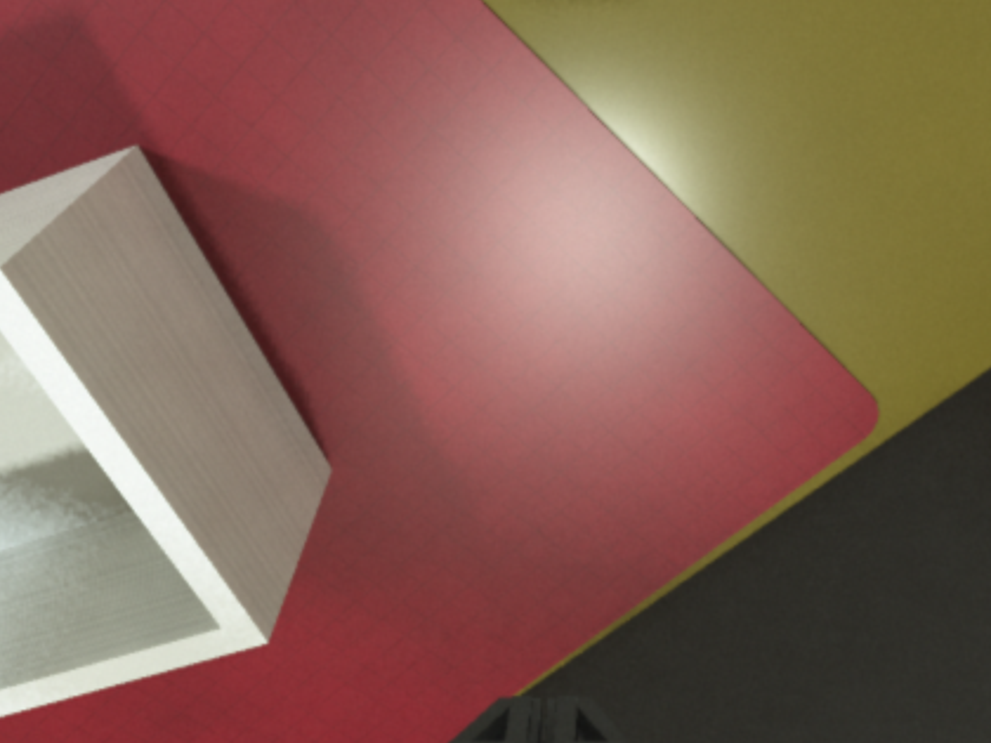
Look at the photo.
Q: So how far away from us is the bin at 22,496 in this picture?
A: In camera coordinates, the bin has a depth of 30.2 cm.
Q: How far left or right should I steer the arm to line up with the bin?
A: The left-right offset of the bin with respect to the end effector is 15.8 cm to the left.
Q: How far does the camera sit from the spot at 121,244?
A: The depth of the spot at 121,244 is 23.4 cm.
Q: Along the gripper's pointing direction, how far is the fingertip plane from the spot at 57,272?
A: Only counting the approach direction, the spot at 57,272 is forward of the fingertip plane by 9.1 cm.
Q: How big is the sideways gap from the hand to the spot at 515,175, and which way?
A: Seen from the wrist camera, the spot at 515,175 is offset from the fingertips by 1.5 cm to the left.
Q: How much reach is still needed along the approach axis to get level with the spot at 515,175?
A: The fingertips would draw level with the spot at 515,175 after a forward move of 14.6 cm.
